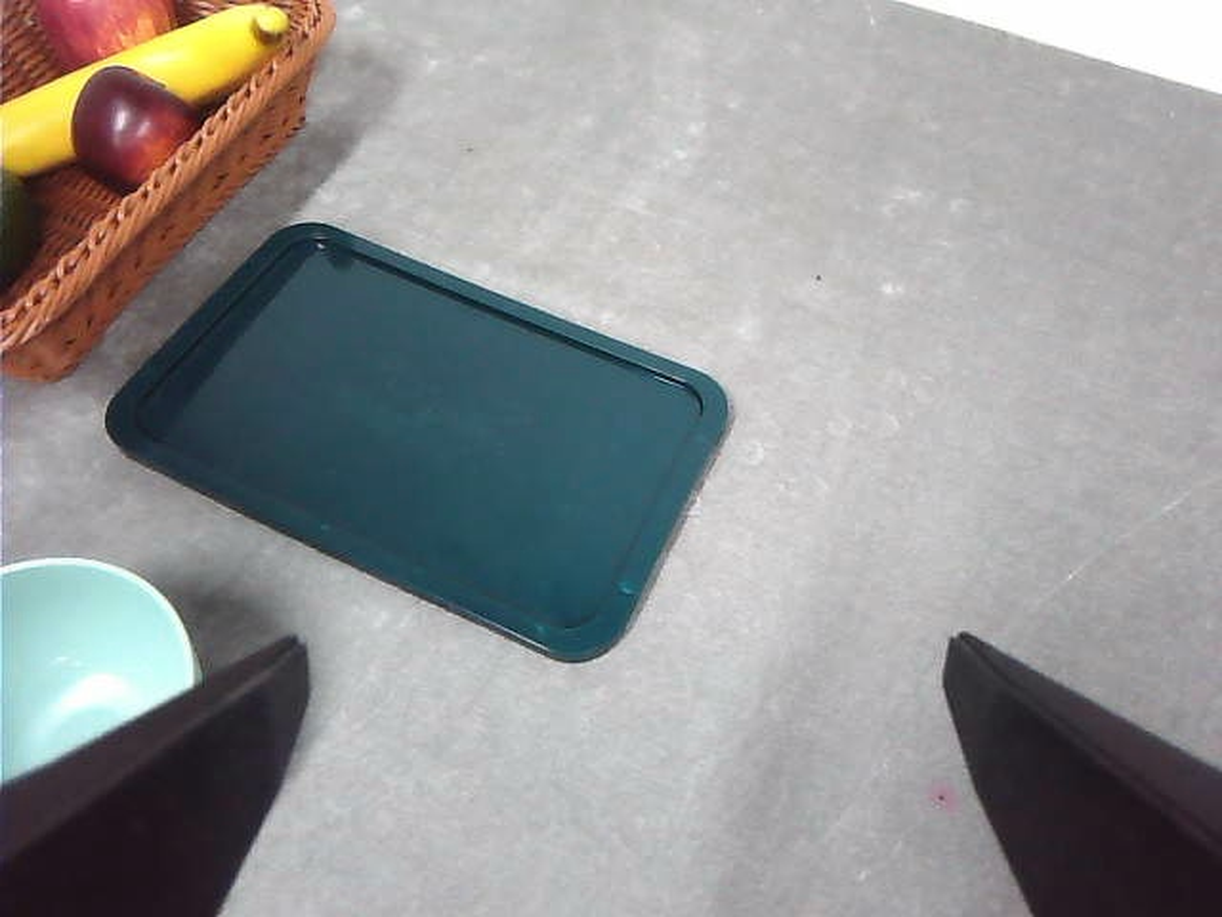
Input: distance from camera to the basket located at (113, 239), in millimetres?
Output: 397 millimetres, roughly.
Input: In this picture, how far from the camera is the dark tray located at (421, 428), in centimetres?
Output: It's about 41.7 centimetres away.
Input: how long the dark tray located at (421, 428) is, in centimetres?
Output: Estimated 27.3 centimetres.
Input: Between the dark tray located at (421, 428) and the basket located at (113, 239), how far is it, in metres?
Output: It's about 0.162 metres.
